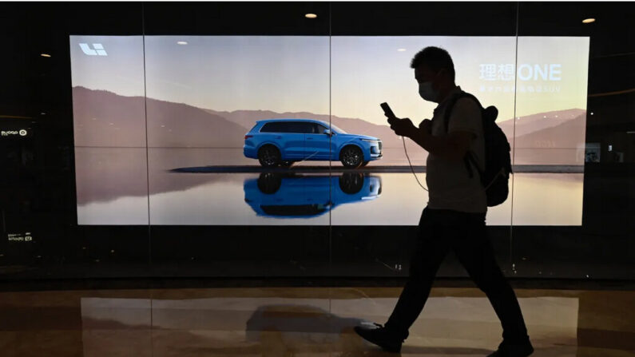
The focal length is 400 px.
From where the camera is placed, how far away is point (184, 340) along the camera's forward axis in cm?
237

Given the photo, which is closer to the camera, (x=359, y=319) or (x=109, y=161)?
(x=359, y=319)

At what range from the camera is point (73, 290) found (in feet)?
10.8

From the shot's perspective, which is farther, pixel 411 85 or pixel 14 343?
pixel 411 85

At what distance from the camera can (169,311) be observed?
2.84 metres

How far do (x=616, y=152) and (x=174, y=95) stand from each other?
386 cm

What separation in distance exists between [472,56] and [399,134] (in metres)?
1.90

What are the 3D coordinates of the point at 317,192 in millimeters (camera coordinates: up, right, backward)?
(-121, 0, -3588)

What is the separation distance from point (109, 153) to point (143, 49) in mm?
946

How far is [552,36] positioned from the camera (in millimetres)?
3379

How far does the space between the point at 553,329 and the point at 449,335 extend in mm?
710

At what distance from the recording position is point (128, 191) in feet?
11.6

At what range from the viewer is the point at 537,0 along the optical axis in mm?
3350

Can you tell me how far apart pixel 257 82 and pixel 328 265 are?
68.7 inches

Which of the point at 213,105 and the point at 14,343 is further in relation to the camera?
the point at 213,105

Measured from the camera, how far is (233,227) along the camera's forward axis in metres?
3.60

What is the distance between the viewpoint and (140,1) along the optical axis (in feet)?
11.0

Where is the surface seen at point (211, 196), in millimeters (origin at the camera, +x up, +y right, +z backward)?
(-156, -941, -3555)

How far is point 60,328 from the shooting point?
256 cm

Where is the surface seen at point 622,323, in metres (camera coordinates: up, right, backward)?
(-0.96, 2.02, -2.65)

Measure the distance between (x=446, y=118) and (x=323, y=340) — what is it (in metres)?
1.45
